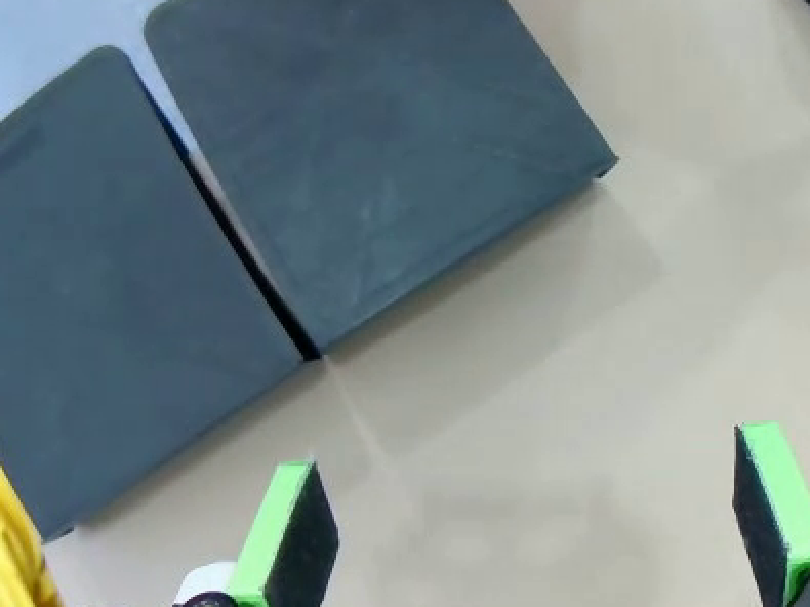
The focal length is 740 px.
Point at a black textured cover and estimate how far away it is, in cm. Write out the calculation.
Position in the image: (382, 122)
Edges: (224, 188), (508, 9)
Apparent size = sqrt((508 - 224)^2 + (188 - 9)^2) = 336 px
Real size: about 21.1 cm
Distance = focal length * real size / apparent size = 740 * 21.1 / 336 = 46.5 cm
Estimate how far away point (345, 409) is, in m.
0.463
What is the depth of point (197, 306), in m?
0.410
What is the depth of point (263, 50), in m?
0.441
